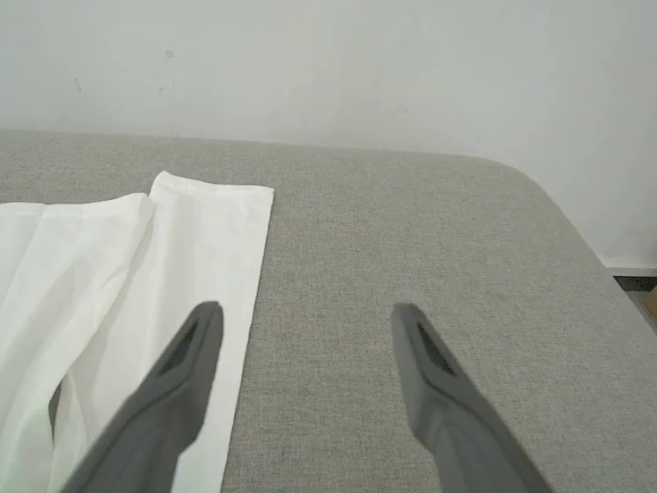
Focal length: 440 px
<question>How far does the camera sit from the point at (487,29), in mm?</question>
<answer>About 576 millimetres</answer>
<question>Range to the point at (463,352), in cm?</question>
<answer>About 29.6 centimetres</answer>
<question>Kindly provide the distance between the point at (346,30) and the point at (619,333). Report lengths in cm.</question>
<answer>About 45.2 centimetres</answer>
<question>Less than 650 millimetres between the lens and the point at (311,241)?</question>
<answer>Yes</answer>
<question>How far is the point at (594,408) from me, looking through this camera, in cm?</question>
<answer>About 28.2 centimetres</answer>
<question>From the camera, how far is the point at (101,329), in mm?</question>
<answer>About 264 millimetres</answer>
